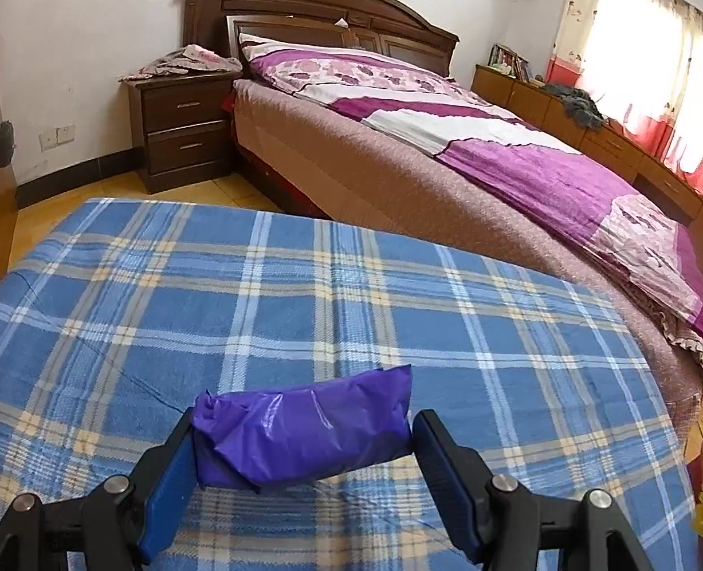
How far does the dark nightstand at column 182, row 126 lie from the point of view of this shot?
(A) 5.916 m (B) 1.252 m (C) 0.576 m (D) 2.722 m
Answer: (B) 1.252 m
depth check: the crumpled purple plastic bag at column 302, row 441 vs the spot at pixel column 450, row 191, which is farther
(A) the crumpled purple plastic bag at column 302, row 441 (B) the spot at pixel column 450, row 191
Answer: (B) the spot at pixel column 450, row 191
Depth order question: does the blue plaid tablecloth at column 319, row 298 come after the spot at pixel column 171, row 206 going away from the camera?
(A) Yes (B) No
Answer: (B) No
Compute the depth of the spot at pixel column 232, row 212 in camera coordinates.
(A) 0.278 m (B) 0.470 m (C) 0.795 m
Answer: (A) 0.278 m
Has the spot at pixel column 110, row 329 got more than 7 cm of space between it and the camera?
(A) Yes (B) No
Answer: (A) Yes
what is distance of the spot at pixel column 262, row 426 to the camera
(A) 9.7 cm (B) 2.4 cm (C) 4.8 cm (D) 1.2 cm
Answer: (A) 9.7 cm
